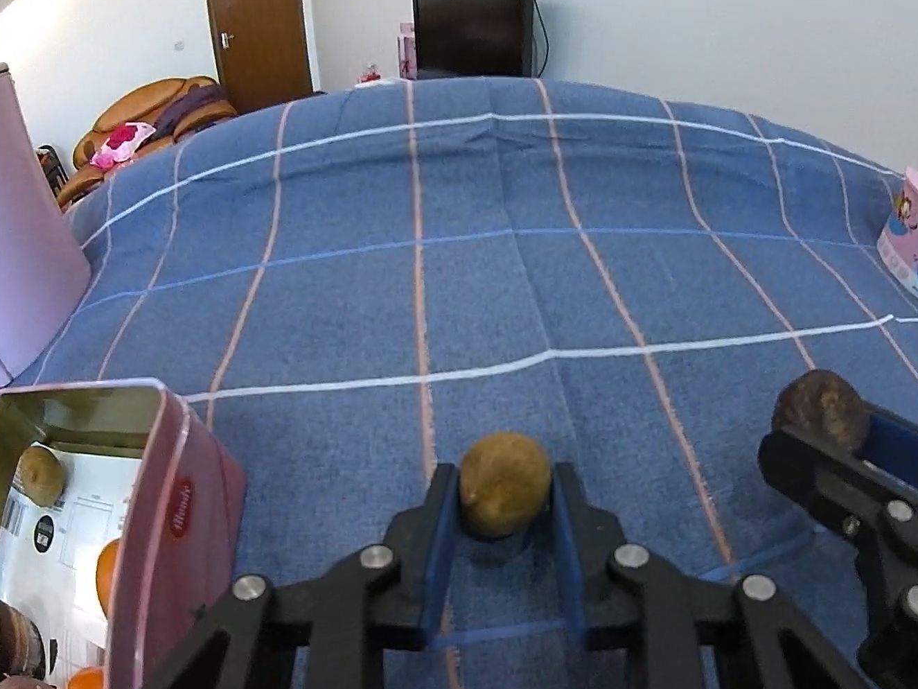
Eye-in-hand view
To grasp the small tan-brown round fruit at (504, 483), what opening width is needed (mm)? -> Approximately 24 mm.
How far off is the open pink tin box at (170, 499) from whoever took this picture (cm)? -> Approximately 8.1 cm.
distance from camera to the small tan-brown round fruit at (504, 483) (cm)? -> Approximately 10.5 cm.
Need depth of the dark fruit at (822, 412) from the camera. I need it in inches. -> Approximately 3.8 in.
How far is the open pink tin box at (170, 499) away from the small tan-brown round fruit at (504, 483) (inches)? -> Approximately 3.6 in.
